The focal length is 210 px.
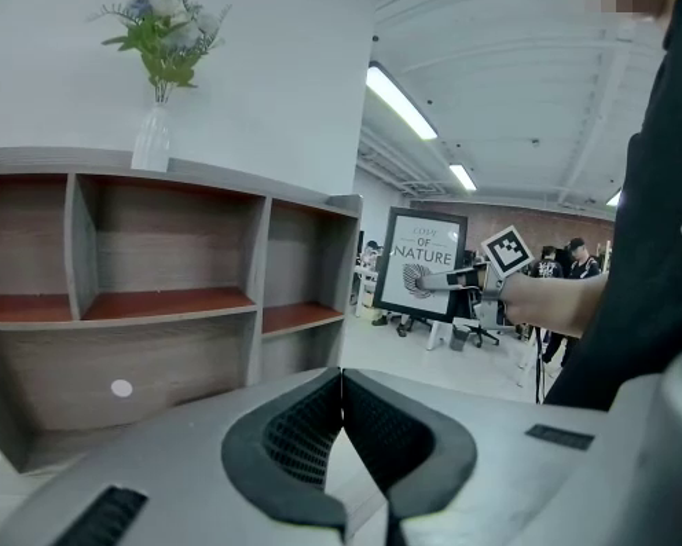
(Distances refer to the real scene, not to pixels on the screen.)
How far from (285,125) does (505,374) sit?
287.8 cm

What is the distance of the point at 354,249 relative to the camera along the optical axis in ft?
1.779

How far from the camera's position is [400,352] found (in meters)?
2.275

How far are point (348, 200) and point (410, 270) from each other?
0.914 ft

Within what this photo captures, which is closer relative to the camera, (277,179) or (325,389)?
(325,389)

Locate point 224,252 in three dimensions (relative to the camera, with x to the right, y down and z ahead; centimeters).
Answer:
(-26.3, -4.6, 43.4)

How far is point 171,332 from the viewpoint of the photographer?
0.367m

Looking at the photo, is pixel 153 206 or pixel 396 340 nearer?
pixel 153 206

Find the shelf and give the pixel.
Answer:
(109, 308)

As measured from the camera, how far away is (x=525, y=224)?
3656 mm

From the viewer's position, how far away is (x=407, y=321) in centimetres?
292.6

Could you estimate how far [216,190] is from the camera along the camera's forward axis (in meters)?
0.314

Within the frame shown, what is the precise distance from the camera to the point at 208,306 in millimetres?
336

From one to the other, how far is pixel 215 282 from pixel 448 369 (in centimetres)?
234.2

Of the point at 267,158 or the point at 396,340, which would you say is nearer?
the point at 267,158

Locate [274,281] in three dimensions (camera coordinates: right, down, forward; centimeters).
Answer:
(-17.8, 2.2, 53.8)

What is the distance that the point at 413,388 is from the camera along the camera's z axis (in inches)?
3.28

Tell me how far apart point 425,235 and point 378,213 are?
4610 mm
